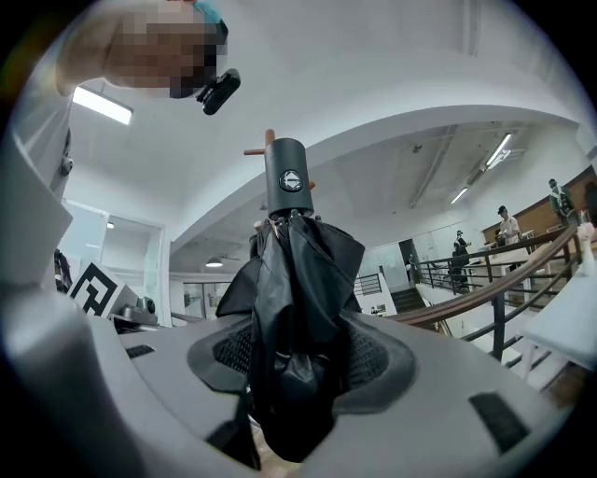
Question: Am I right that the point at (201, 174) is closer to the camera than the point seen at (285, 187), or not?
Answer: no

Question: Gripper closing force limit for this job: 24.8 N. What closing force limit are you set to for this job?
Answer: 24.8 N.

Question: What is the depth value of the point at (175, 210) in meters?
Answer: 1.96 metres

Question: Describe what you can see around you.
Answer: A folded black umbrella is upright between the dark gripping pads in front of me. Behind it is a white indoor space with ceiling lights, a curved railing on the right and a few people in the background. A person with a blurred face leans in at the upper left, and a black-and-white marker is on the left.

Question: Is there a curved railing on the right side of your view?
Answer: Yes, a curved railing with a brown top rail runs along the right side.

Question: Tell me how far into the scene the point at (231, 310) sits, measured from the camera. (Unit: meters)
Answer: 0.09 metres

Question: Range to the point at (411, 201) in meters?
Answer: 4.24 metres

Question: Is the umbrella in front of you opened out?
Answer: No, it is folded.

